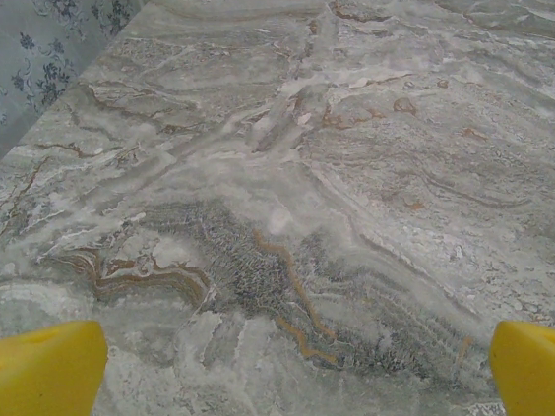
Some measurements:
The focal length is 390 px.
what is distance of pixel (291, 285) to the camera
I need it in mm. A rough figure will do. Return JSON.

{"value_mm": 168}

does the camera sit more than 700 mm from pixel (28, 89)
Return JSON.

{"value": false}

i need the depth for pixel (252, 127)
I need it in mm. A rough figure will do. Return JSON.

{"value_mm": 233}

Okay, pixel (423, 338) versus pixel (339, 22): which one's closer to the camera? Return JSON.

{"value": "pixel (423, 338)"}

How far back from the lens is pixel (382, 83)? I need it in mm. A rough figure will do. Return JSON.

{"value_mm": 246}

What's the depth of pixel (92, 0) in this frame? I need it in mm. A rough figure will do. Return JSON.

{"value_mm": 361}

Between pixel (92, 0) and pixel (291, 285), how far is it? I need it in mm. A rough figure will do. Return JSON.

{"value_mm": 349}

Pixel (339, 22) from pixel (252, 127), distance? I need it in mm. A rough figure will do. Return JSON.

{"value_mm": 133}

